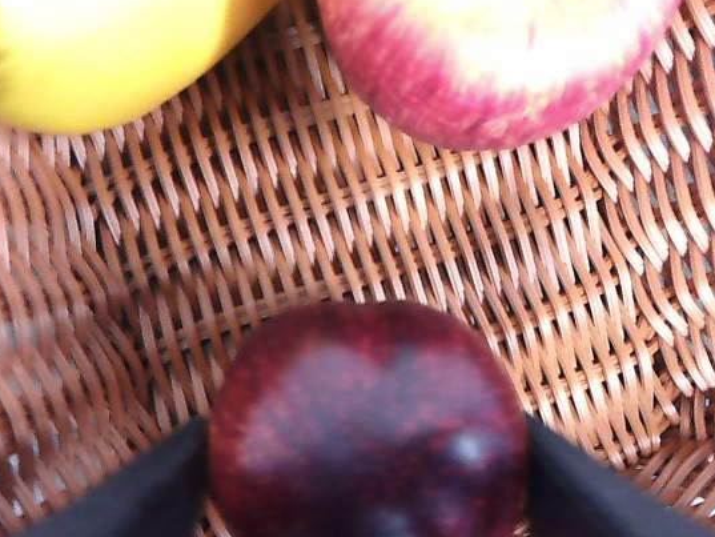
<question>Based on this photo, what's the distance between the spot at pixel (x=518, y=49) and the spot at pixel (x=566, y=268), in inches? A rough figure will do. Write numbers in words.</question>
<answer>Three inches</answer>
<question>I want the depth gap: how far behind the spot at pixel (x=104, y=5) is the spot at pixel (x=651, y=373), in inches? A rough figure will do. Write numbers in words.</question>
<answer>Two inches</answer>
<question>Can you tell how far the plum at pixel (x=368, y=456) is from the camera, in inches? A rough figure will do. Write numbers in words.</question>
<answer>Four inches</answer>
